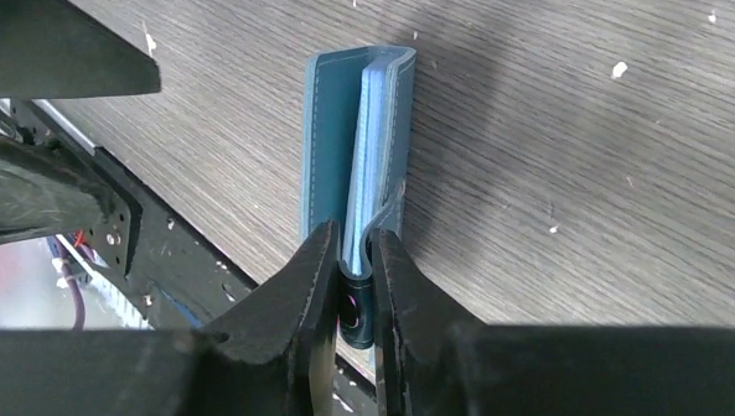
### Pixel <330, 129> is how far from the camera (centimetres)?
Its depth is about 17.5cm.

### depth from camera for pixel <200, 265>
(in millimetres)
357mm, roughly.

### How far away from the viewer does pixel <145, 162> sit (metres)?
0.370m from the camera.

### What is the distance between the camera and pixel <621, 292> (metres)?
Pixel <621, 292> sits about 0.193m away.

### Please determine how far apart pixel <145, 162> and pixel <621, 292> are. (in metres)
About 0.308m.

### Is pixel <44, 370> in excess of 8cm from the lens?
No

